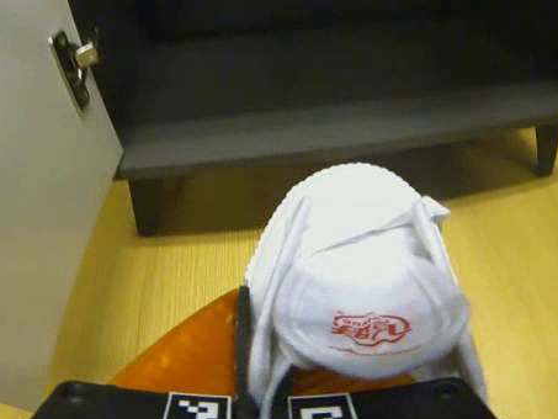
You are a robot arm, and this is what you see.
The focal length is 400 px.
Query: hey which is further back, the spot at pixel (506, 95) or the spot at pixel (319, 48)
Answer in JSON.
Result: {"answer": "spot at pixel (319, 48)"}
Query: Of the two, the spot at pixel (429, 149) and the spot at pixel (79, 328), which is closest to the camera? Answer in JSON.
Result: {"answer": "spot at pixel (79, 328)"}
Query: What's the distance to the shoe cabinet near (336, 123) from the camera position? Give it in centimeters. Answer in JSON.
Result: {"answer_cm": 32.1}
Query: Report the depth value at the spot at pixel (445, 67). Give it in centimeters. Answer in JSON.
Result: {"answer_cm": 36.9}
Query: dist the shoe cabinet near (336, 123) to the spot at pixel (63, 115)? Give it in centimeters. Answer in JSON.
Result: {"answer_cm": 21.6}
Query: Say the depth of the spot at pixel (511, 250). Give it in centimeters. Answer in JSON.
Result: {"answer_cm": 34.1}
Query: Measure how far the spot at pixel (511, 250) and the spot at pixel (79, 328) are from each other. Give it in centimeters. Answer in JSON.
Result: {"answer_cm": 42.6}
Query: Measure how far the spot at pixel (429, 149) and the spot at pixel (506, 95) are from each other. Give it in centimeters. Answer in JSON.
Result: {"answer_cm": 13.8}
